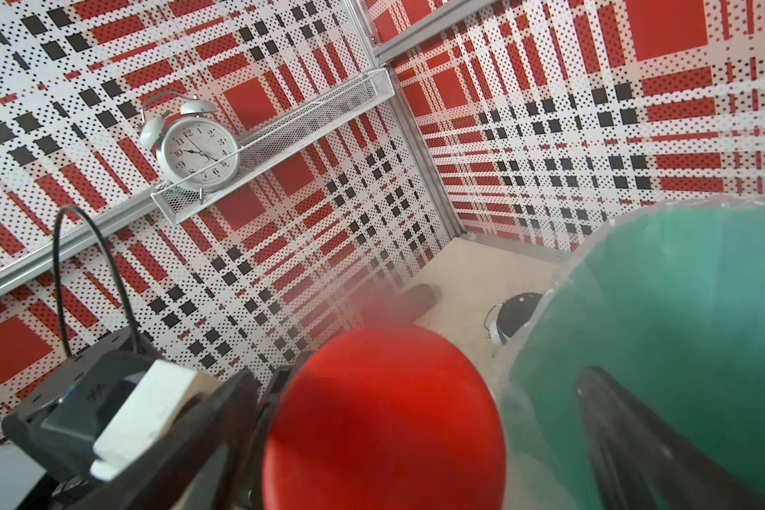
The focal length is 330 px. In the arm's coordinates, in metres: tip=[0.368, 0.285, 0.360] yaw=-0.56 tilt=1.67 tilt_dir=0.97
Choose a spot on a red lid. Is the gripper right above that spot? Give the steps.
Red lid: at (385, 435)
Going straight down, the gripper lands at: (415, 399)
Offset right in the image ≈ -0.008 m
Offset up in the image ≈ -0.008 m
Image right, in the arm's axes = (cos(yaw), sin(yaw)) = (cos(-0.56), sin(-0.56)) = (0.847, -0.531)
Image up, in the arm's axes = (-sin(yaw), cos(yaw)) = (0.531, 0.847)
Move = offset right · image right + offset up · image up = -0.008 · (0.847, -0.531) + (-0.008) · (0.531, 0.847) = (-0.011, -0.003) m
Target = tip + move = (0.368, 0.285) + (-0.011, -0.003) = (0.357, 0.282) m
Length of the move = √((-0.011)² + (-0.003)²) = 0.011 m
Lined up (within 0.02 m)? 0.011 < 0.02, so yes
